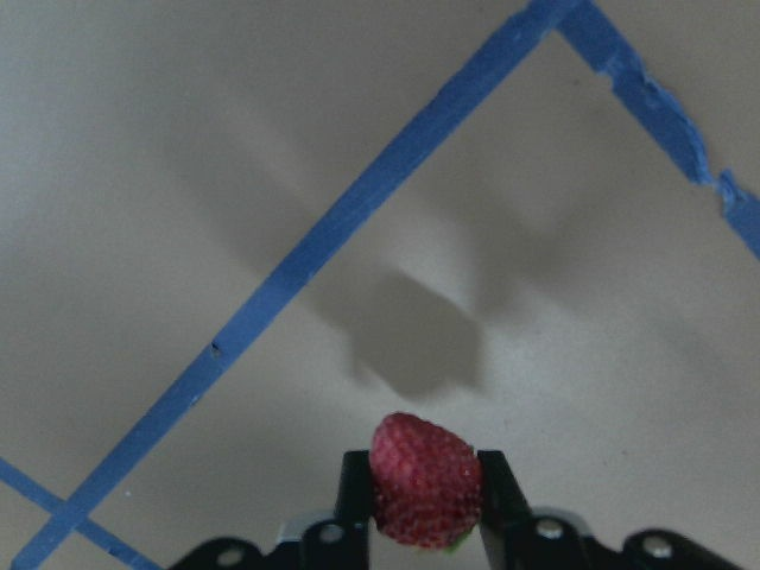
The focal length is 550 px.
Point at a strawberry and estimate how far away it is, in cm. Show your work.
Position in the image: (425, 469)
Edges: (373, 480), (481, 480)
Apparent size = 481 − 373 = 108 px
Real size ≈ 2.8 cm
Distance = focal length × real size / apparent size = 550 × 2.8 / 108 = 14.3 cm
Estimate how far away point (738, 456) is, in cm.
17.4
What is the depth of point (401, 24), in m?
0.136
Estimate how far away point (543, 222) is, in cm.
15.1
